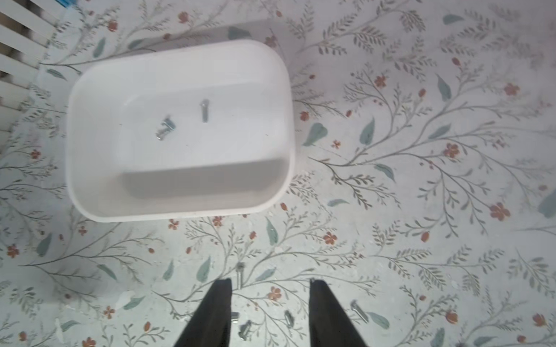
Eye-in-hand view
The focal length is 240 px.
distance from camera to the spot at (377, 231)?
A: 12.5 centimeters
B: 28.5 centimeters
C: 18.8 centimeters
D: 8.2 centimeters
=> B: 28.5 centimeters
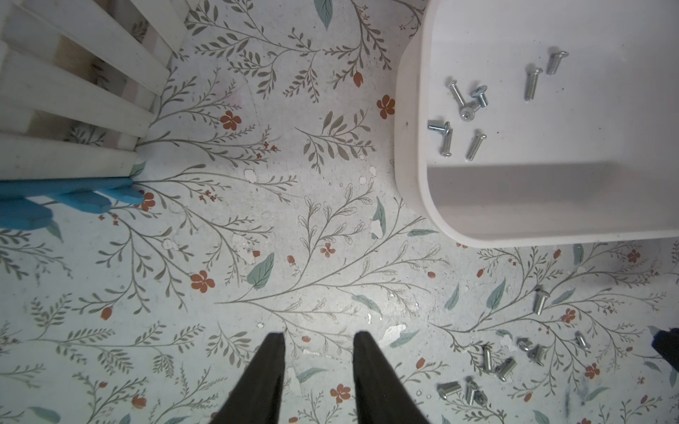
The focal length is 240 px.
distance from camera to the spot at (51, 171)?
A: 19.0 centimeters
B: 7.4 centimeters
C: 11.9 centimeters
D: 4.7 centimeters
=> C: 11.9 centimeters
